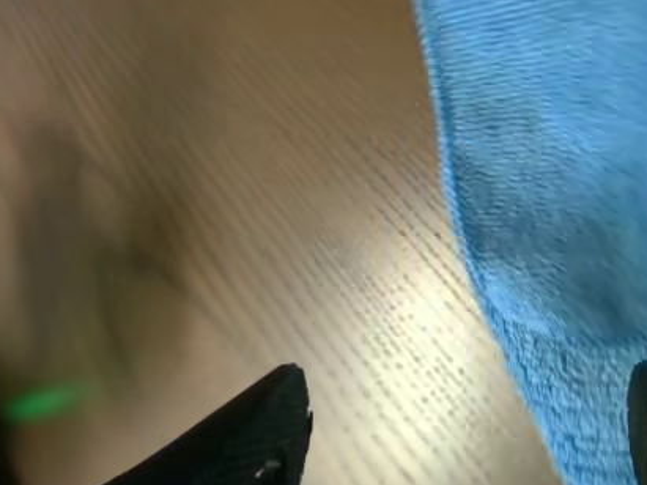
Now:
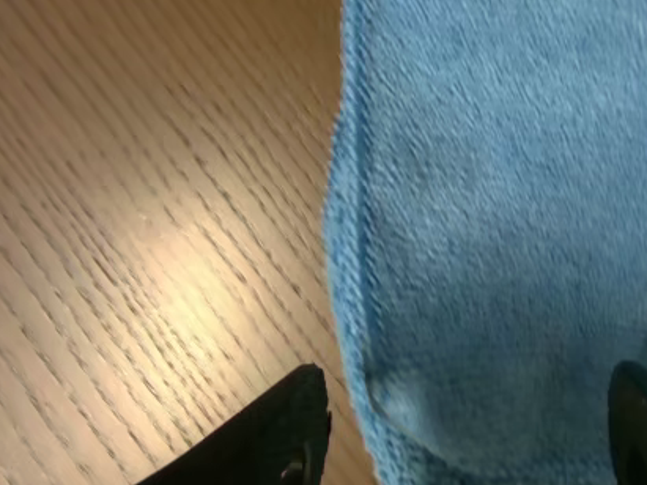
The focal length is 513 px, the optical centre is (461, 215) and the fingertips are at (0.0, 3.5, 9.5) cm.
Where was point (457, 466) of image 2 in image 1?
[554, 340]
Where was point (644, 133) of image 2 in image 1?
out of view
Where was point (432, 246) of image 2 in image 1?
[508, 177]
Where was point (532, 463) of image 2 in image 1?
[617, 337]
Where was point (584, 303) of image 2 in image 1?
[641, 203]
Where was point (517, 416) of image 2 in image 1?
[593, 297]
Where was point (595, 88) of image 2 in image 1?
[607, 33]
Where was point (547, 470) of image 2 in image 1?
[635, 346]
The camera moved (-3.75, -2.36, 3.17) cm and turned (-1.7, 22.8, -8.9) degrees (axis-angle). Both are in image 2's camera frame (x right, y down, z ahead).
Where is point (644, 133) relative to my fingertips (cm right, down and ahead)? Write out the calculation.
Match in image 1: out of view, so can't triangulate
Estimated depth ≈ 12.1 cm
Right of the camera = (x - centre x) · depth / focal length = (644 - 461) · 12.1 / 513 = 4.3 cm
Down from the camera = (y - centre y) · depth / focal length = (133 - 215) · 12.1 / 513 = -1.9 cm
From the fingertips = (right, down, depth) - fingertips = (4.3, -1.9, 12.1) - (0.0, 3.5, 9.5) = (4.3, -5.4, 2.6) cm
Between the fingers? no
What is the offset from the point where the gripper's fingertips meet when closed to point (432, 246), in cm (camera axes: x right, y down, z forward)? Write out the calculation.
Match in image 1: (508, 177)
Lens distortion: small
Corrected for the turn = (508, 177) rotated by (1.7, -22.8, 8.9) degrees = (306, 151)
Parallax in x = 306 - 432 = -126 px
Pixels from centre = 306 - 461 = -155 px
Depth = (focal length · move right - pixels from centre · move ahead) / parallax = (513 · (-3.75) - (-155) · 3.17) / (-126) = (-1923.75 - (-491.35)) / (-126) = -1432.4 / (-126) = 11.4 cm
Right of the camera = (x - centre x) · depth / focal length = (432 - 461) · 11.4 / 513 = -0.6 cm
Down from the camera = (y - centre y) · depth / focal length = (246 - 215) · 11.4 / 513 = 0.7 cm
From the fingertips = (right, down, depth) - fingertips = (-0.6, 0.7, 11.4) - (0.0, 3.5, 9.5) = (-0.6, -2.8, 1.9) cm
Between the fingers? no
